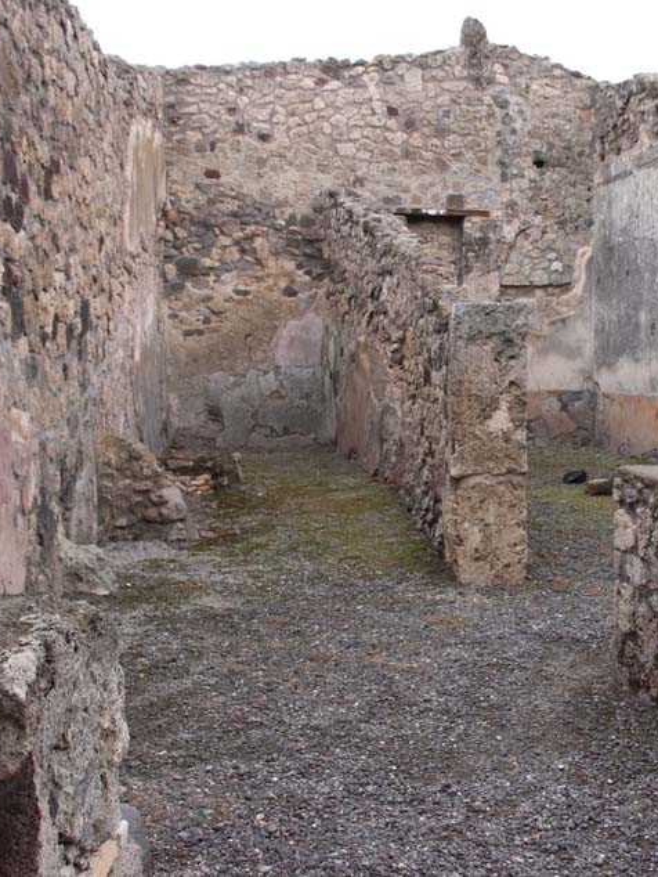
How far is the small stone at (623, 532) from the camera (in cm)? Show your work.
Edge pixels: (622, 508), (622, 551)
True size: about 15.3 cm
Size in the image = 551 - 508 = 43 px
Focal length: about 1120 px
Distance from the camera = focal length * true size / size in the image = 1120 * 15.3 / 43 = 398.5 cm
